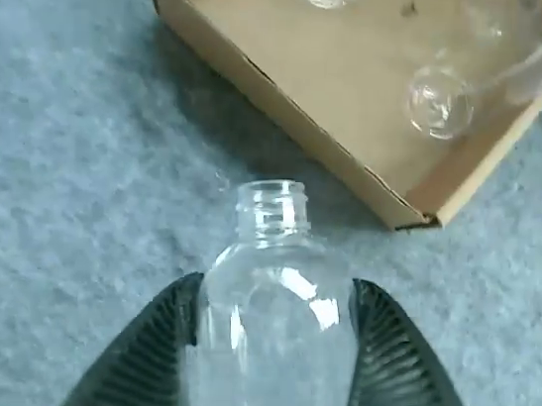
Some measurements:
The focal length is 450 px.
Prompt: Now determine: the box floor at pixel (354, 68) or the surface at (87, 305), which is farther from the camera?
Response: the box floor at pixel (354, 68)

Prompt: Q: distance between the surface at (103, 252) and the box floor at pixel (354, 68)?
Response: 0.140 metres

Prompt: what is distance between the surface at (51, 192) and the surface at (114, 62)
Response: 0.062 metres

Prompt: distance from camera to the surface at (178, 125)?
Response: 0.200 metres

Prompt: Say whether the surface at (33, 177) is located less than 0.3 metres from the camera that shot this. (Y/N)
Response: Y

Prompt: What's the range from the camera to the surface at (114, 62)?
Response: 0.201 metres

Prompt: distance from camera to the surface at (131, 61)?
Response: 0.202 metres

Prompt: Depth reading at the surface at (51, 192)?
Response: 0.189 metres

